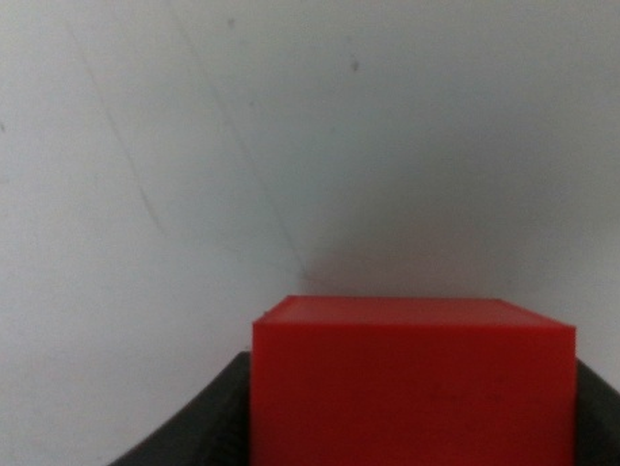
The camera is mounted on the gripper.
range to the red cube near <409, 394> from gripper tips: 1.8 centimeters
